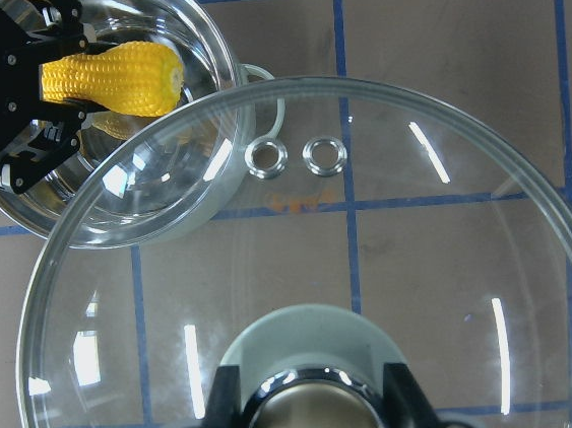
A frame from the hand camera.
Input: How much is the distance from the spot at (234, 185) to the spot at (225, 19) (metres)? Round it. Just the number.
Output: 0.23
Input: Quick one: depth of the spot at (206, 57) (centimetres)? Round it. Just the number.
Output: 42
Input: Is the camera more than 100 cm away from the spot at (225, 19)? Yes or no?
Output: No.
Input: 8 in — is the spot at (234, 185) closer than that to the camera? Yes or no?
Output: No.
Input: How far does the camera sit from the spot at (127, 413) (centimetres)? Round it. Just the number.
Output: 48
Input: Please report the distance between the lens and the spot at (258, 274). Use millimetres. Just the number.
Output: 504
